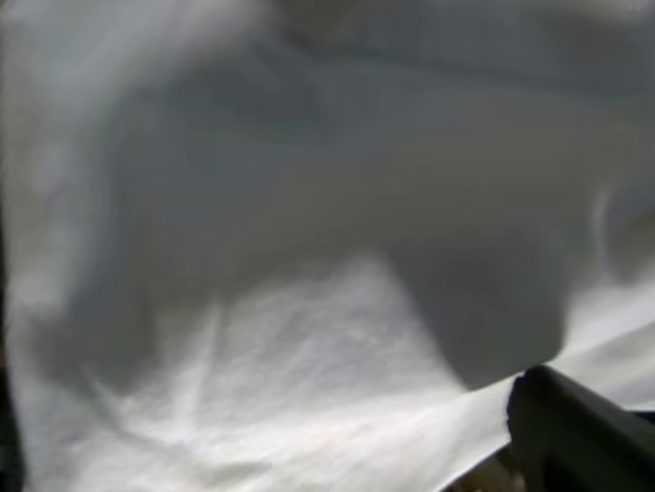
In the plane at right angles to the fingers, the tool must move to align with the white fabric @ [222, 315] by 0.3 inches to the left and 0.8 inches up.
